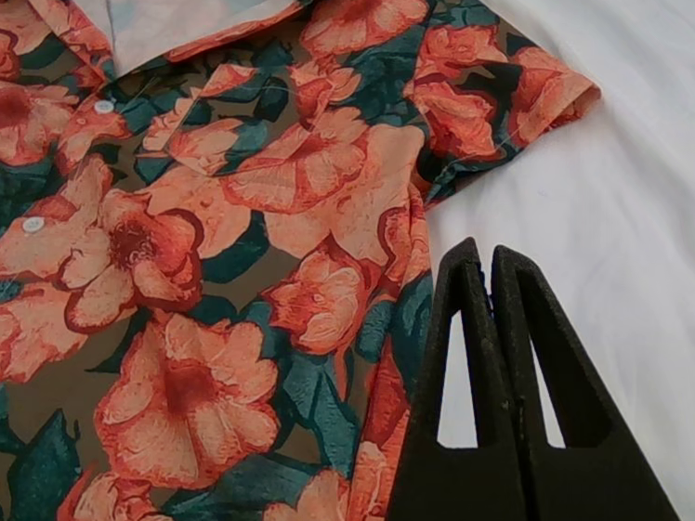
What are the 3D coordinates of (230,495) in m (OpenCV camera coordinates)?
(-0.054, 0.112, 0.288)

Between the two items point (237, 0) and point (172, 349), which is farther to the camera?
point (237, 0)

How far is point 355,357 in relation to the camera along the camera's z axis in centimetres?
31.1

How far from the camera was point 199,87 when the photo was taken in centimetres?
46.4

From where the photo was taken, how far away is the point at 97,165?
0.42 m

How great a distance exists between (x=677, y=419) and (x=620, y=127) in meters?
0.21

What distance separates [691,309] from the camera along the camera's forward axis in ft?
0.99

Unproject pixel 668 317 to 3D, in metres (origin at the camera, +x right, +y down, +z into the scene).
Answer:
(0.176, 0.031, 0.302)

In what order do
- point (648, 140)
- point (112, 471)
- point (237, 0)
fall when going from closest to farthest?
point (112, 471)
point (648, 140)
point (237, 0)

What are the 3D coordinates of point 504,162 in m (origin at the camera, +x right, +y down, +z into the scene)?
(0.104, -0.064, 0.384)

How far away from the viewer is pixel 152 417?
12.77 inches

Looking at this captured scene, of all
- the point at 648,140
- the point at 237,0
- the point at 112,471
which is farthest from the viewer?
the point at 237,0

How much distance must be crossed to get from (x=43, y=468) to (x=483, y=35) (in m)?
0.39

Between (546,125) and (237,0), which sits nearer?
(546,125)

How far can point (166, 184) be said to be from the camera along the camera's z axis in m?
0.42

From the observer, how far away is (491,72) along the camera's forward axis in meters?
0.41

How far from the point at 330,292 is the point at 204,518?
0.435 ft

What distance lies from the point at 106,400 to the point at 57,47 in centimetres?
32.0

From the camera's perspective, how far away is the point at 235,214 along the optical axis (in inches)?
15.42

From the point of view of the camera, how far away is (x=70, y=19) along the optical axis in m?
0.52

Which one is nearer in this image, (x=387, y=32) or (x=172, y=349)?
(x=172, y=349)

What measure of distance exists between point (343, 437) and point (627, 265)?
0.19 meters

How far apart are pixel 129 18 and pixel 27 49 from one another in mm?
81
